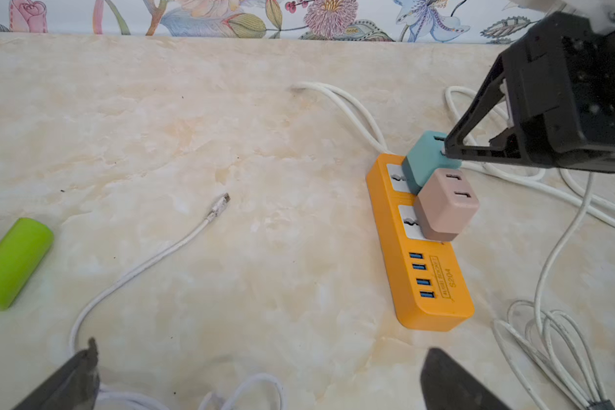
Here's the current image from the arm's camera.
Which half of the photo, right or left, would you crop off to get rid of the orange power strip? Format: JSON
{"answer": "right"}
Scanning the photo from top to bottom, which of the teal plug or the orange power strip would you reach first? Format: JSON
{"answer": "the teal plug"}
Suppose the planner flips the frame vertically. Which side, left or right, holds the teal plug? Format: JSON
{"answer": "right"}
